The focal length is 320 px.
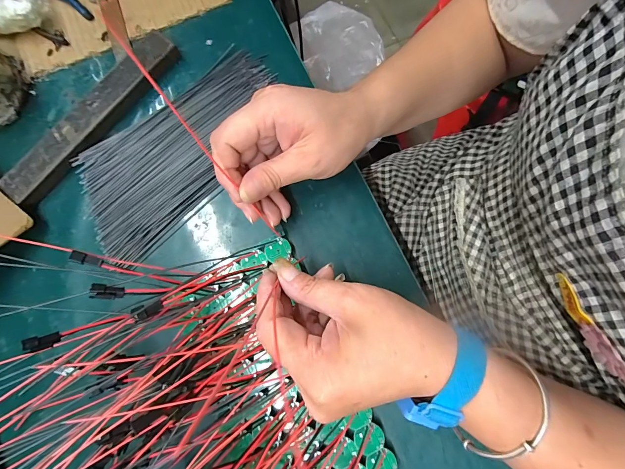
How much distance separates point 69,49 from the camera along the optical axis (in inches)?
12.50

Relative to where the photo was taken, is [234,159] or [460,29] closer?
[234,159]

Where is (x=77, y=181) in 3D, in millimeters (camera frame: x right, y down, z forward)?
(-210, -48, 284)

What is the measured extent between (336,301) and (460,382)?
8.1 centimetres

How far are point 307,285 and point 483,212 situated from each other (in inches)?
8.54

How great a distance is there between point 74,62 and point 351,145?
0.30 m

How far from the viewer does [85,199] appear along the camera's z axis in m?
0.28

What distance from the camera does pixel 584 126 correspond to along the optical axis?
0.541 feet

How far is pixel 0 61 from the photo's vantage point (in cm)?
29.3

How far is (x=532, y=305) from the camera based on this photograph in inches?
10.96

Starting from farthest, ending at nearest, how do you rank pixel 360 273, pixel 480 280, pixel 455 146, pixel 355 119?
pixel 455 146
pixel 480 280
pixel 360 273
pixel 355 119

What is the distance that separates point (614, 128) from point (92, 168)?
36.4 cm

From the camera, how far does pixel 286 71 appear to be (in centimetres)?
30.2

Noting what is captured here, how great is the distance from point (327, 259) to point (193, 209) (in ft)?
0.41

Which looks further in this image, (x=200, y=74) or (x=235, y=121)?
(x=200, y=74)

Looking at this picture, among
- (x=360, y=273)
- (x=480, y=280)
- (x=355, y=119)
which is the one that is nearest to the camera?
(x=355, y=119)

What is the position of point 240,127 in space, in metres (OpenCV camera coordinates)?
(-0.045, -0.067, 0.198)

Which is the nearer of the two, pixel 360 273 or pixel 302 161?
pixel 302 161

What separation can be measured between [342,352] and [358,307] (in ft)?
0.09

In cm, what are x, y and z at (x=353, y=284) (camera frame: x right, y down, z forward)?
(2.4, 3.0, 18.9)

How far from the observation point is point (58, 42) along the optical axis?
0.32 m

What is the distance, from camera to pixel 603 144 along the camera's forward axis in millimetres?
154

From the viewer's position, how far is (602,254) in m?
0.16
